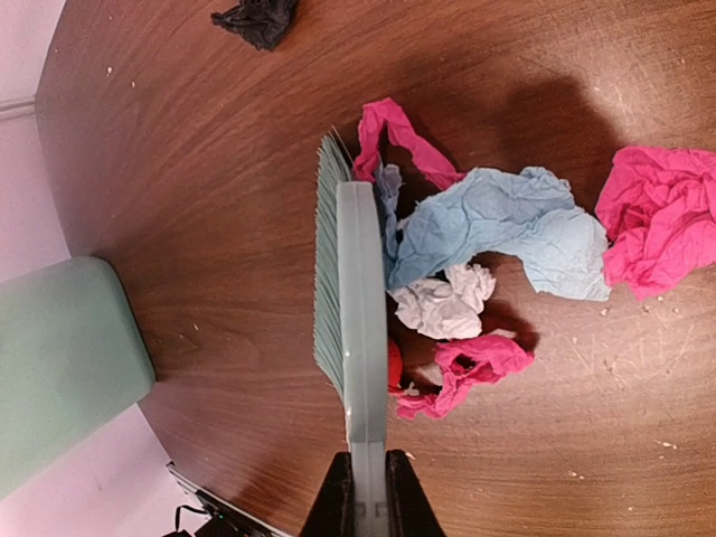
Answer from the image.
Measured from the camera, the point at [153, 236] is 27.9 centimetres away.
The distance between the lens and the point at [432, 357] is 17.1 centimetres.
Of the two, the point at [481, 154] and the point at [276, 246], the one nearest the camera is the point at [481, 154].
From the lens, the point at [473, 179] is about 11.1 centimetres away.
